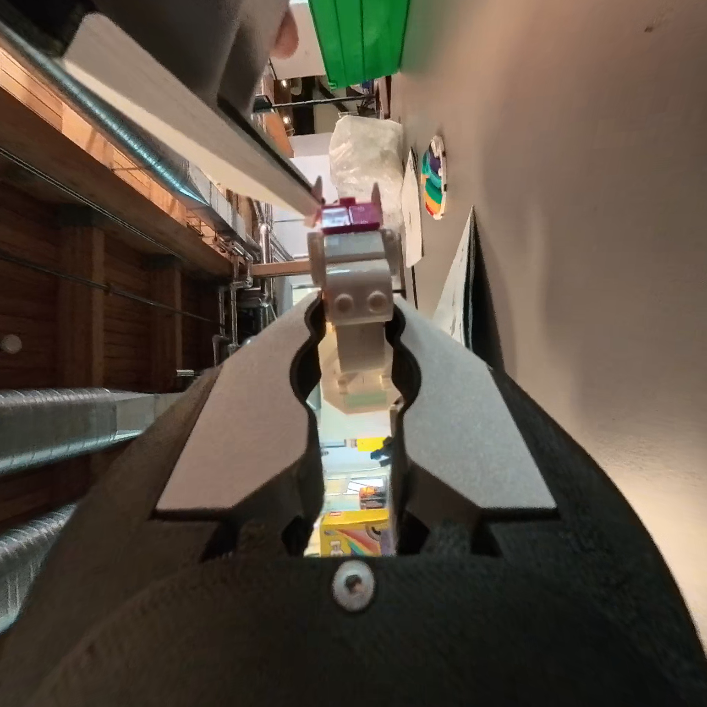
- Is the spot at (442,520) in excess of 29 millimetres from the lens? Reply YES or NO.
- YES
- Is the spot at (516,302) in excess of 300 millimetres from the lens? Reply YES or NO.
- NO
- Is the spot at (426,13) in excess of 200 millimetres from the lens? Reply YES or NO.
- YES
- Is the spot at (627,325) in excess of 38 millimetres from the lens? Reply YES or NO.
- YES
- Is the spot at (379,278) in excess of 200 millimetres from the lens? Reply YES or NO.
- NO
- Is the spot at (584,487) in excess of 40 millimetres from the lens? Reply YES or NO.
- YES
